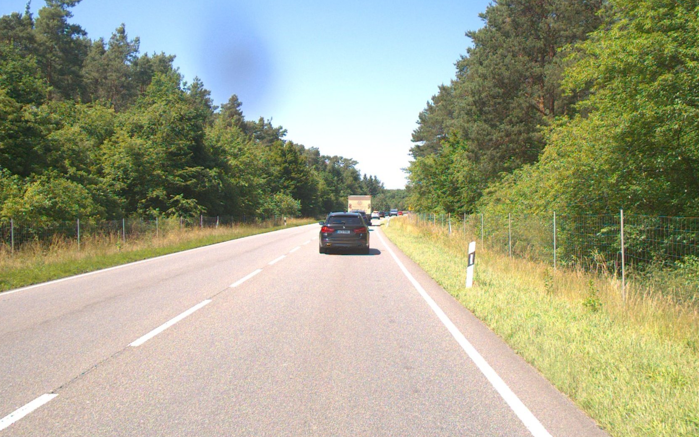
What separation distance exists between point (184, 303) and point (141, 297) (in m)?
1.41

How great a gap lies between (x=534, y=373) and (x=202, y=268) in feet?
43.6

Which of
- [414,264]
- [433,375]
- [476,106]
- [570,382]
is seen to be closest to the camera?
[570,382]

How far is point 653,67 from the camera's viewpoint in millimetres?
16276

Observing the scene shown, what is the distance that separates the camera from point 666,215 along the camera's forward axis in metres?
19.0

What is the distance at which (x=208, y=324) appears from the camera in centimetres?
916

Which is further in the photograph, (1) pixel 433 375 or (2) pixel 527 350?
(2) pixel 527 350

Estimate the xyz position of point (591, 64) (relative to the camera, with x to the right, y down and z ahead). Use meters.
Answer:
(5.62, -3.41, 15.61)

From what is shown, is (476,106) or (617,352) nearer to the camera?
(617,352)

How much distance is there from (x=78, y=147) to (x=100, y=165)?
8054 millimetres

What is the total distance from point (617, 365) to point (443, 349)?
6.30 feet

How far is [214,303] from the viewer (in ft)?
37.1

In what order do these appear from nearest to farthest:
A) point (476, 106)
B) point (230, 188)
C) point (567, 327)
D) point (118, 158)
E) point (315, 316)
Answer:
point (567, 327) → point (315, 316) → point (476, 106) → point (118, 158) → point (230, 188)

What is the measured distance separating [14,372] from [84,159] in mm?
41908

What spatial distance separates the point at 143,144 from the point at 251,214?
931 inches

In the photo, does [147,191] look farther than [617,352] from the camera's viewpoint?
Yes

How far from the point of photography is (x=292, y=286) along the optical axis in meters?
14.0

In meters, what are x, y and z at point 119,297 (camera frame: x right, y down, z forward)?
(-4.01, 1.32, 11.88)

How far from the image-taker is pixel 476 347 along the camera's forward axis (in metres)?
7.80

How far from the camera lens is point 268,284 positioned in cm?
1441

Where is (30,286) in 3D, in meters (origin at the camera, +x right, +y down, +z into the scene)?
(-6.47, 1.31, 13.90)

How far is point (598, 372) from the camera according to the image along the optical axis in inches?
241

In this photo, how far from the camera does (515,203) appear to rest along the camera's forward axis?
34.3 meters
